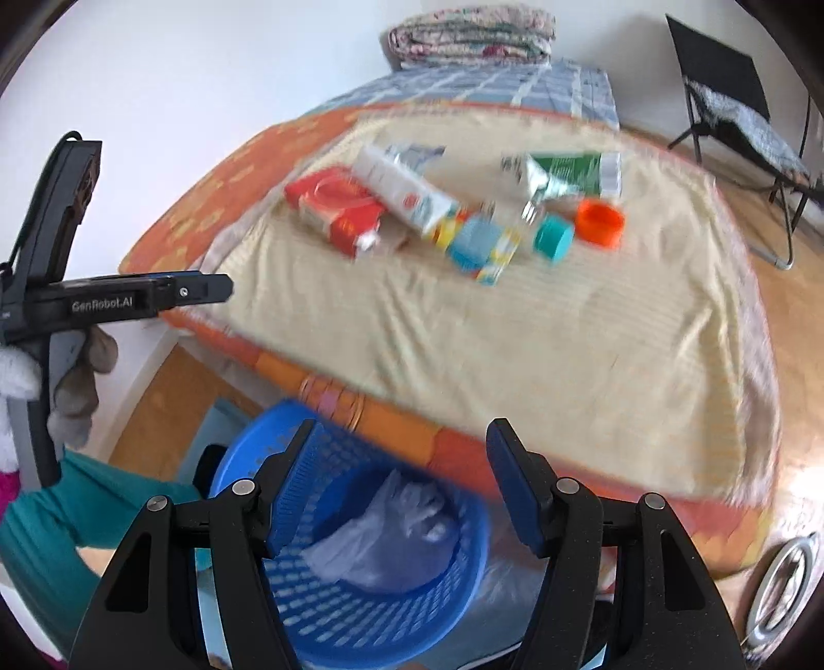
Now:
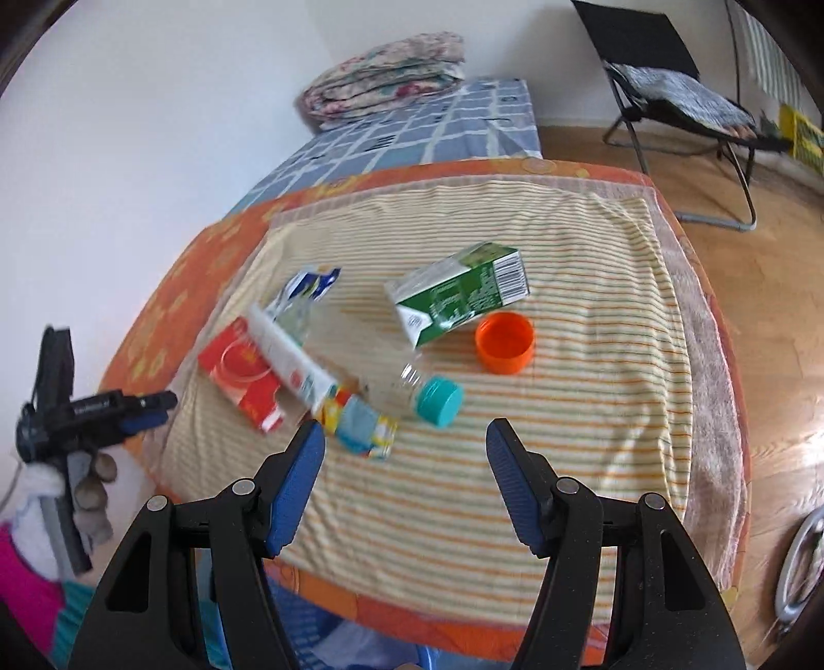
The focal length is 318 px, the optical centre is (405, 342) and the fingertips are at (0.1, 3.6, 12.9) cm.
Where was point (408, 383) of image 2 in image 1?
[525, 222]
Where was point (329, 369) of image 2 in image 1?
[450, 194]
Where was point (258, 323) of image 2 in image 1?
[369, 159]
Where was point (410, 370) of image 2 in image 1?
[529, 210]
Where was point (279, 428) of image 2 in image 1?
[374, 250]
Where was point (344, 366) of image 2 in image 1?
[467, 193]
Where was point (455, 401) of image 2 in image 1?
[567, 241]
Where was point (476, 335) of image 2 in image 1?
[577, 211]
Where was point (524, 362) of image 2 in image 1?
[615, 241]
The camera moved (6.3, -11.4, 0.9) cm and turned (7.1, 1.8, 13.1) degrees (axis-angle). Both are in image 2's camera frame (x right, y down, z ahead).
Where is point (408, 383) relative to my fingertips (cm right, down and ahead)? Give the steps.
In image 1: (525, 222)
Lens distortion: too large to triangulate
Estimated depth ≈ 21.3 cm
Right of the camera = (x - centre x) × depth / focal length = (408 - 405) × 21.3 / 318 = 0.2 cm
Down from the camera = (y - centre y) × depth / focal length = (383 - 342) × 21.3 / 318 = 2.7 cm
From the fingertips = (right, down, depth) - fingertips = (0.2, 2.7, 21.3) - (0.1, 3.6, 12.9) = (0.1, -0.9, 8.4) cm
Between the fingers? no
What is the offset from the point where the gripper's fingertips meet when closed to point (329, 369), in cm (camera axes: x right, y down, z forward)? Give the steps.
In image 1: (450, 194)
Lens distortion: too large to triangulate
Estimated depth ≈ 24.6 cm
Right of the camera = (x - centre x) × depth / focal length = (329 - 405) × 24.6 / 318 = -5.9 cm
Down from the camera = (y - centre y) × depth / focal length = (369 - 342) × 24.6 / 318 = 2.1 cm
From the fingertips = (right, down, depth) - fingertips = (-5.9, 2.1, 24.6) - (0.1, 3.6, 12.9) = (-6.0, -1.5, 11.7) cm
Between the fingers? no
